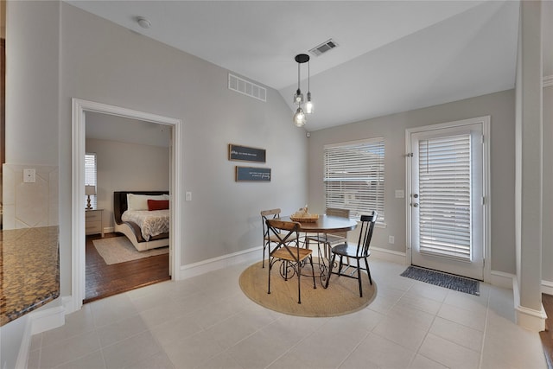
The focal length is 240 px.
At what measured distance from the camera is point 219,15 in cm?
245

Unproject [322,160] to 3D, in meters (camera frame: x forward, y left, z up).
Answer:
(4.85, -0.95, 0.50)

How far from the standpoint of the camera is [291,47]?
3.00m

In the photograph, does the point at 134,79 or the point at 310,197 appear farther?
the point at 310,197

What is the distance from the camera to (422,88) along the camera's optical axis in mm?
3318

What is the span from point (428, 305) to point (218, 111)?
352 centimetres

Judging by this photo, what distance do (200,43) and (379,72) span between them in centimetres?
242

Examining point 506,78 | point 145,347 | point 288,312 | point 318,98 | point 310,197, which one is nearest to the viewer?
point 145,347

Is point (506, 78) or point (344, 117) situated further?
point (344, 117)

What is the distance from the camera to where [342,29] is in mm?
2646

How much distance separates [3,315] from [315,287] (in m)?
2.75

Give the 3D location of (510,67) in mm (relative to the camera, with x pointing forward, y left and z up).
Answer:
(2717, -2682, 1338)

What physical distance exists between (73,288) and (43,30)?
240cm

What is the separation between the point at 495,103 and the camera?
9.87 feet

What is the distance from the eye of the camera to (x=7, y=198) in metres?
1.94

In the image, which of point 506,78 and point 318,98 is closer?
point 506,78

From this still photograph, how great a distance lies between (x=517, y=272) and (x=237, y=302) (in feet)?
10.1

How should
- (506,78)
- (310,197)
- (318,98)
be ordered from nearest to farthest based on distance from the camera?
(506,78) < (318,98) < (310,197)

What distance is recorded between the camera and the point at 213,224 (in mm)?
3432

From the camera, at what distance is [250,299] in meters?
2.59

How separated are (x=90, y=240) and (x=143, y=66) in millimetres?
4213

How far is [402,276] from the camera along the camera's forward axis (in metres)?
3.25

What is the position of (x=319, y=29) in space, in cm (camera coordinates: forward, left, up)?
(265, -48, 173)
